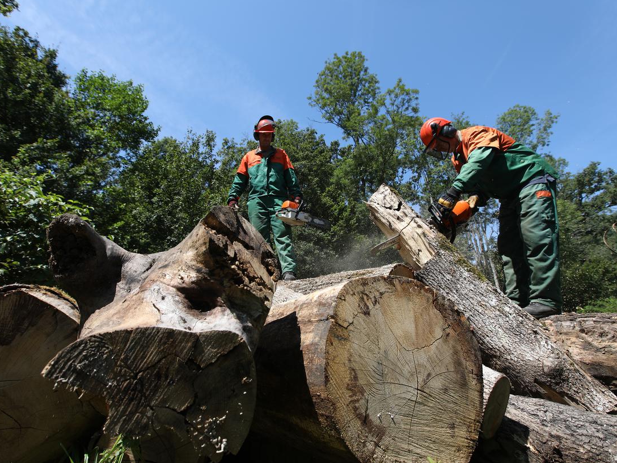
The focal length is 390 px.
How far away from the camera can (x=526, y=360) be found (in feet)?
7.31

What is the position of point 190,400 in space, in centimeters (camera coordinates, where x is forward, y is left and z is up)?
(105, 32, -46)

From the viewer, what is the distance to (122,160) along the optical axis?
64.0 ft

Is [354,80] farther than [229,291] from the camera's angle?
Yes

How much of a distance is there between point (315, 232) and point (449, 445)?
1980 cm

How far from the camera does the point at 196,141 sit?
816 inches

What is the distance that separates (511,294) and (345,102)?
25.3 meters

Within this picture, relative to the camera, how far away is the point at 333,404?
1.25 m

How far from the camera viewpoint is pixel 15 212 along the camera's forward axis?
13.9ft

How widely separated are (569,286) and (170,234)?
51.5 ft

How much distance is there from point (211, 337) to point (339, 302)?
498mm

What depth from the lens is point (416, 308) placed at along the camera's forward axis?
1605 mm

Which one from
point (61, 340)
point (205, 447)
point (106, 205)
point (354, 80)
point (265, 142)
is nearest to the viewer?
point (205, 447)

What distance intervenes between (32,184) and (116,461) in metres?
4.60

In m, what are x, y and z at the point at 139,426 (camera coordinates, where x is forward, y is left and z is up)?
(1.01, 0.44, -0.51)

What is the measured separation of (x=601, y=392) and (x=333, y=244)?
19573mm

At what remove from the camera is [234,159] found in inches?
882

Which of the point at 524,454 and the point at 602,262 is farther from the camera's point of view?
the point at 602,262

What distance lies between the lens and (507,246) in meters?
3.91

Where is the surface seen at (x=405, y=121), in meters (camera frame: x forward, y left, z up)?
(25.10, -6.26, 7.15)

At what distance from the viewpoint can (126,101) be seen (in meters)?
23.5

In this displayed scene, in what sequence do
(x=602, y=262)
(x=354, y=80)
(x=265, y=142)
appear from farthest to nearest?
(x=354, y=80), (x=602, y=262), (x=265, y=142)
